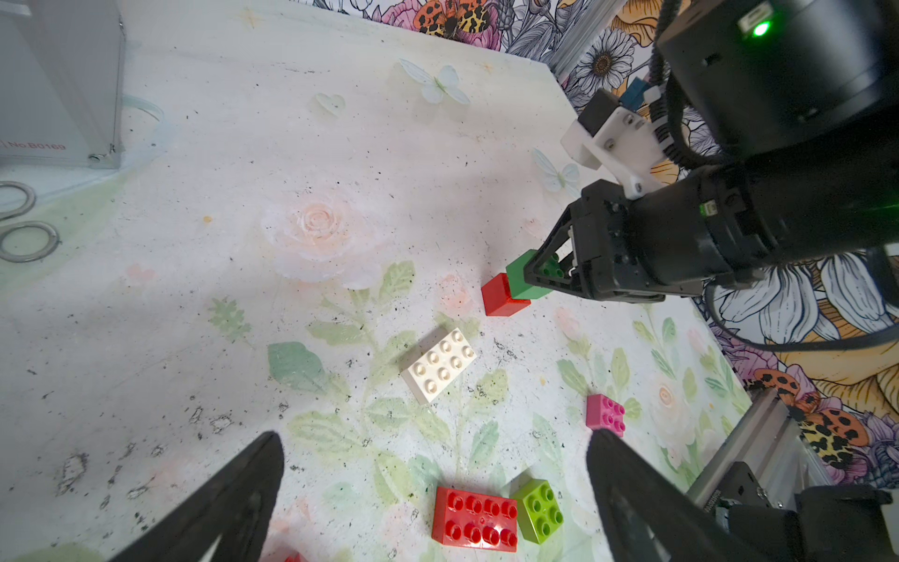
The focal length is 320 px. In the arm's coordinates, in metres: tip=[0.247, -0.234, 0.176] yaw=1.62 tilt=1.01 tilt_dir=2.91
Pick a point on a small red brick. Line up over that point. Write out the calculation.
Small red brick: pixel (504, 295)
Going straight down, the gripper lands at: (344, 449)
Offset right in the picture ~ 0.132 m
Offset up in the picture ~ 0.128 m
Picture right, in the arm's axes = (cos(yaw), sin(yaw)) = (cos(1.62), sin(1.62)) = (-0.049, 0.999)
Picture up, in the arm's axes = (-sin(yaw), cos(yaw)) = (-0.999, -0.049)
Move = offset right * picture right + offset up * picture up = 0.132 * (-0.049, 0.999) + 0.128 * (-0.999, -0.049) = (-0.134, 0.126) m
New position = tip + move = (0.247, -0.234) + (-0.134, 0.126) = (0.113, -0.108) m
Distance to move = sqrt((-0.134)**2 + 0.126**2) = 0.184 m
Lined up to begin with (within 0.02 m)? 0.184 >= 0.02, so no
